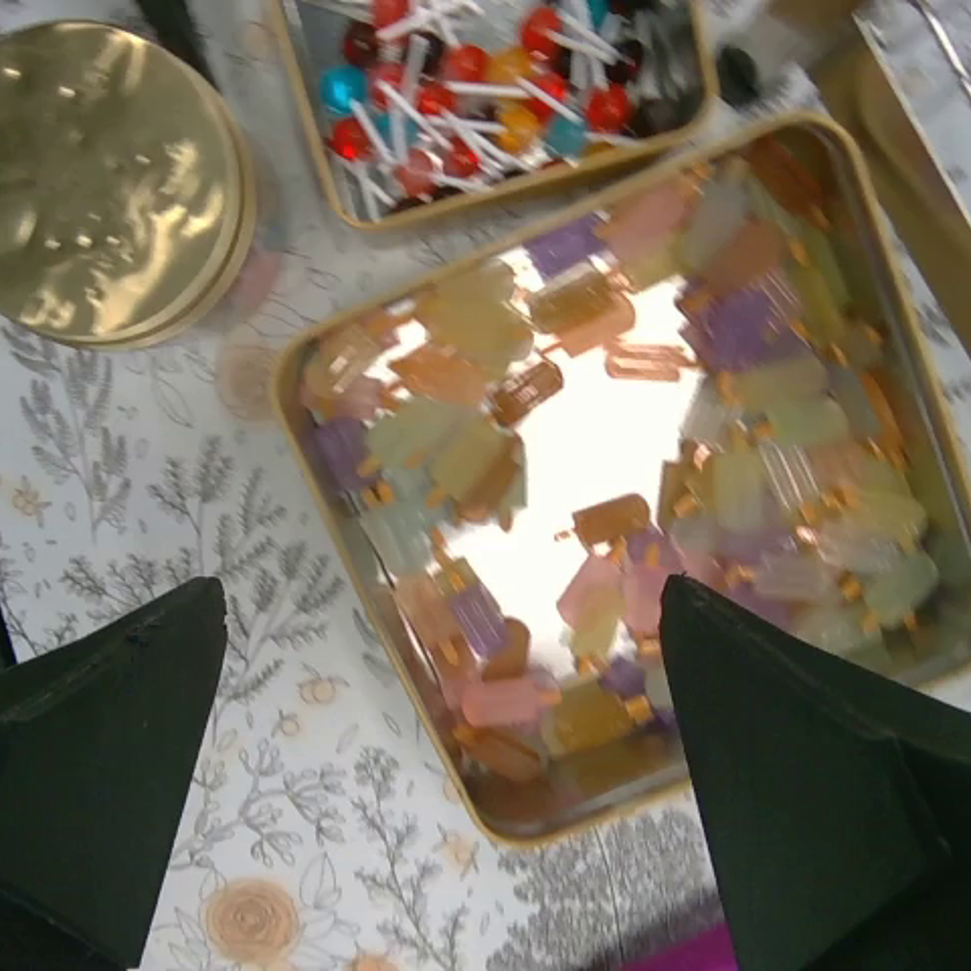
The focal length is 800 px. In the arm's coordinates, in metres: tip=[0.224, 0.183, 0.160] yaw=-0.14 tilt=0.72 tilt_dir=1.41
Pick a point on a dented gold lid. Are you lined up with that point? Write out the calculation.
Dented gold lid: pixel (92, 187)
Spot straight below the gripper: (438, 492)
Gap right in the picture ≈ -0.091 m
Gap up in the picture ≈ 0.090 m
Picture right, in the arm's axes = (cos(yaw), sin(yaw)) = (cos(-0.14), sin(-0.14)) = (0.990, -0.140)
Picture up, in the arm's axes = (-sin(yaw), cos(yaw)) = (0.140, 0.990)
Move = gap right * picture right + gap up * picture up = -0.091 * (0.990, -0.140) + 0.090 * (0.140, 0.990) = (-0.077, 0.102) m
Target = tip + move = (0.224, 0.183) + (-0.077, 0.102) = (0.147, 0.285) m
Length of the move = sqrt((-0.077)^2 + 0.102^2) = 0.128 m
Lined up (within 0.02 m)? 0.128 >= 0.02, so no
